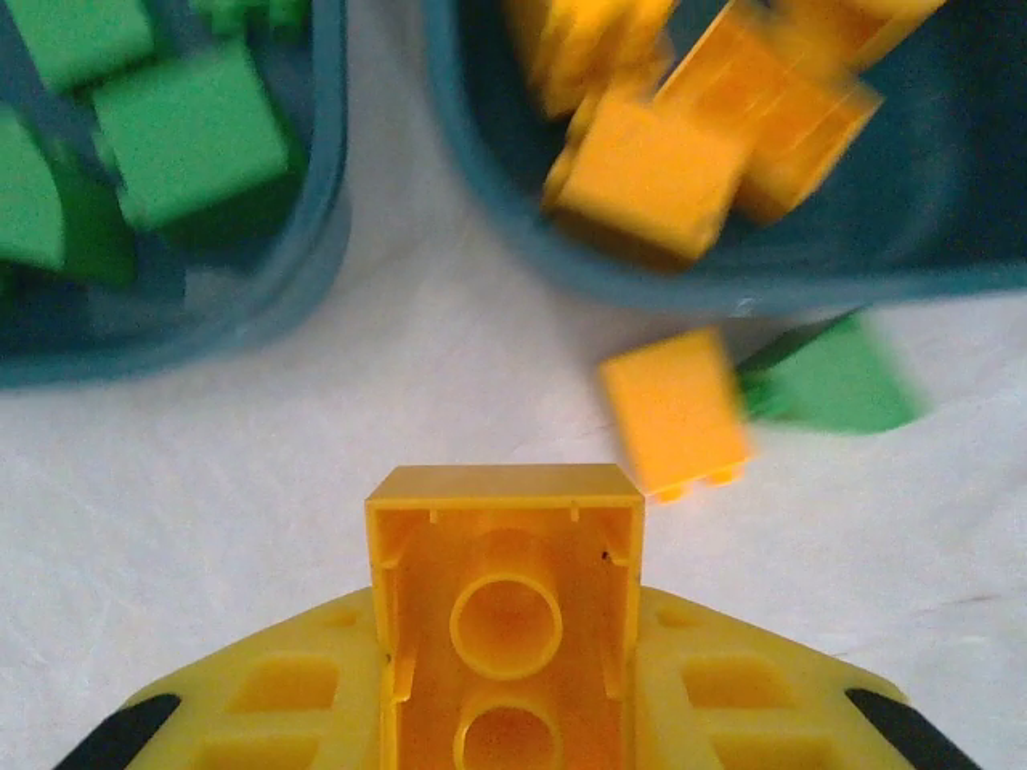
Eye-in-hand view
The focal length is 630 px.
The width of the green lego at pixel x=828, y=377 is 0.036 meters.
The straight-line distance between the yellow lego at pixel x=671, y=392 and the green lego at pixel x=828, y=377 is 0.038 meters.
